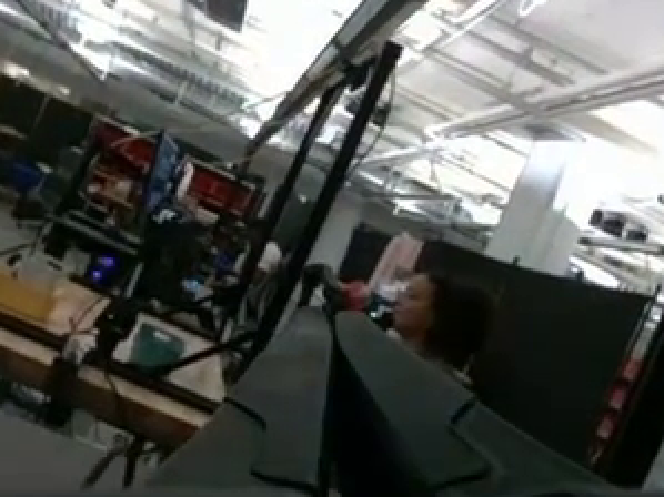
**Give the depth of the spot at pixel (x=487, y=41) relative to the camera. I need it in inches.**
186.0 in

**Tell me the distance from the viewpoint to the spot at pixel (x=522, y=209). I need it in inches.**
203.6 in

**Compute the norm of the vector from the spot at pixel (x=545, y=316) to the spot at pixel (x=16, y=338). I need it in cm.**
305.4 cm

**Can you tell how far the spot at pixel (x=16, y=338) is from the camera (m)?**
1.690 m

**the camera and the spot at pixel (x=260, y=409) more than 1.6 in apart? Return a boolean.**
true

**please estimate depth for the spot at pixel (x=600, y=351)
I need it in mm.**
3542 mm

